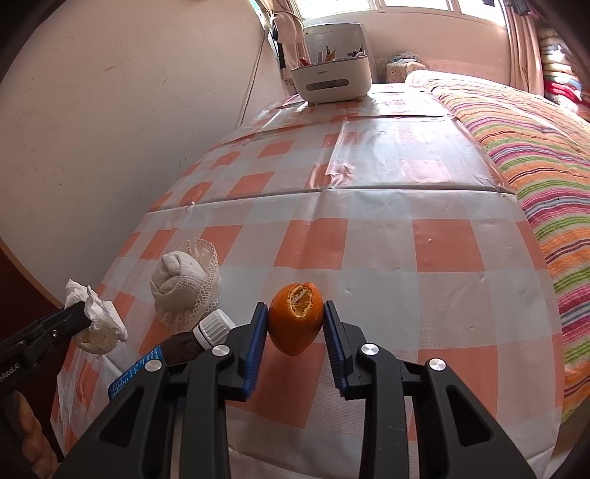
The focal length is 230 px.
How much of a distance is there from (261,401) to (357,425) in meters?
0.06

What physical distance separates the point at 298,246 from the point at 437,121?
35.5 centimetres

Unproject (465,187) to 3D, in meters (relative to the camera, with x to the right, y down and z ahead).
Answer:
(0.177, -0.066, 0.179)

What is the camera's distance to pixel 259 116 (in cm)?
58.7

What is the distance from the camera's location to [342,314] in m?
0.14

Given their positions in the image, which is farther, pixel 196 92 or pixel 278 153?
pixel 196 92

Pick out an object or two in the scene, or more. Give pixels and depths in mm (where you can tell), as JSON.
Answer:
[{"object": "bottle", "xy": [184, 343], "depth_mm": 118}, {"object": "striped blanket", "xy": [534, 147]}, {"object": "orange peel", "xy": [295, 321], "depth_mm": 104}, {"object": "tissue", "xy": [96, 313]}, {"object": "sock", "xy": [184, 284], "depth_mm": 154}]

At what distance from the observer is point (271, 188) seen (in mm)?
273

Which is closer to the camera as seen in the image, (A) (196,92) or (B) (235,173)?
(B) (235,173)

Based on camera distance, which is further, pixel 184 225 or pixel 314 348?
pixel 184 225

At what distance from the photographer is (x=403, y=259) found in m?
0.15

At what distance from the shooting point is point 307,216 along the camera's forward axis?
216mm

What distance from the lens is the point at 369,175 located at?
0.768 ft

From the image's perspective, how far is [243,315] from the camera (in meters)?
0.16

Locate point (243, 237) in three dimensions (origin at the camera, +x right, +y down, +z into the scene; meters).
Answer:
(-0.052, -0.014, 0.226)

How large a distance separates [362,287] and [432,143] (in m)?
0.25

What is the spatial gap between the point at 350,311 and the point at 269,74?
1.37 meters

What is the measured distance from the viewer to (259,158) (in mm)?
352
